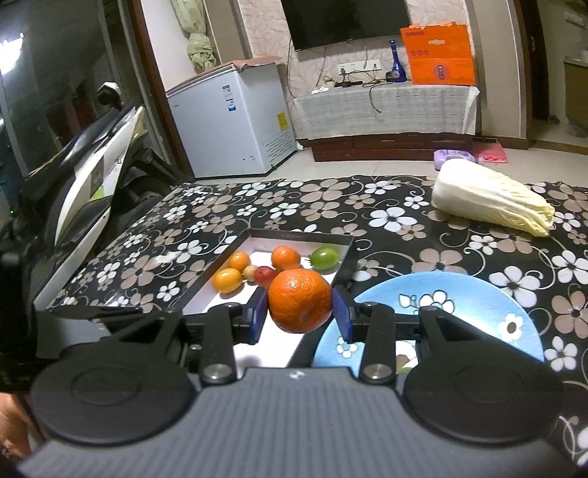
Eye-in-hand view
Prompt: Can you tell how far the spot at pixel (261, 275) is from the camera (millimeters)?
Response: 335

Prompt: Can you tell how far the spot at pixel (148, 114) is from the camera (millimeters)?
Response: 2036

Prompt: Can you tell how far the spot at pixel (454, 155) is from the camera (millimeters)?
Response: 1408

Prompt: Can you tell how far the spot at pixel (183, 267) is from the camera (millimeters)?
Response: 445

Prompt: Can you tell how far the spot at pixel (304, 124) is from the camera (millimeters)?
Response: 1875

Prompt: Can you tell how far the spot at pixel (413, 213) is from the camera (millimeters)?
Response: 417

